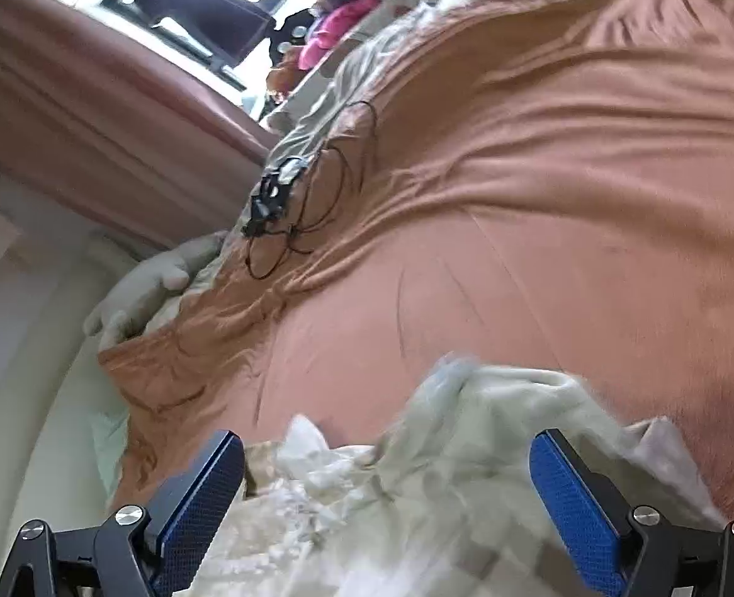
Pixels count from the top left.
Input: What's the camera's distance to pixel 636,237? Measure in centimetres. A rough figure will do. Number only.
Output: 19
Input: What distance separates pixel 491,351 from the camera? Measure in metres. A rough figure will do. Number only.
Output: 0.24
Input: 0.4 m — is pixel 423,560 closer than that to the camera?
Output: Yep.
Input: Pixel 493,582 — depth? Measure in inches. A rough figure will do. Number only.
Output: 6
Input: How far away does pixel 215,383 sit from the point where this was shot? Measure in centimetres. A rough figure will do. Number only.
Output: 74
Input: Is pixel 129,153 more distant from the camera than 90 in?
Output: Nope.
